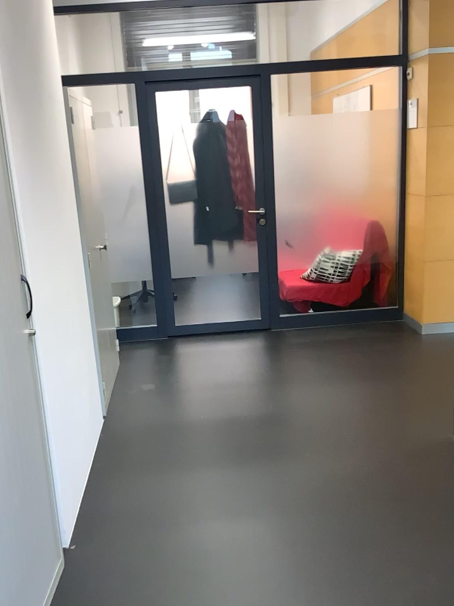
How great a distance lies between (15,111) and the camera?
2548 mm

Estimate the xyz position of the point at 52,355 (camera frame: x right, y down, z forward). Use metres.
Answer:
(-0.72, 0.21, 2.67)

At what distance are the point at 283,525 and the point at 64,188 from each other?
6.11 feet

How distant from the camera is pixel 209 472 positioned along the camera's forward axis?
10.5 feet

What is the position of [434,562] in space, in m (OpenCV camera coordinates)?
(0.77, 0.96, 2.40)

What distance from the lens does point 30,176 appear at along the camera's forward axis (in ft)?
8.65

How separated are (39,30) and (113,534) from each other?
2.23m

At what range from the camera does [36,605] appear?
86.6 inches

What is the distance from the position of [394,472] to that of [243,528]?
0.83 meters

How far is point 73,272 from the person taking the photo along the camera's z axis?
337cm

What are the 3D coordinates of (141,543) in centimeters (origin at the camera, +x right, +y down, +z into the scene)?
(-35, 97, 262)

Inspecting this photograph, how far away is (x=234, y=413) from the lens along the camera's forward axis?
3892 millimetres

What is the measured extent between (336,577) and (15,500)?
1.16 meters

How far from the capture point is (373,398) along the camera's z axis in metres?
4.00

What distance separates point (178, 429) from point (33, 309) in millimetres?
1594

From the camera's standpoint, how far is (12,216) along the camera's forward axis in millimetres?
2190

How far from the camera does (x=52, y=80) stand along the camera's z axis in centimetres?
300

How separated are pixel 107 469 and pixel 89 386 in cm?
56
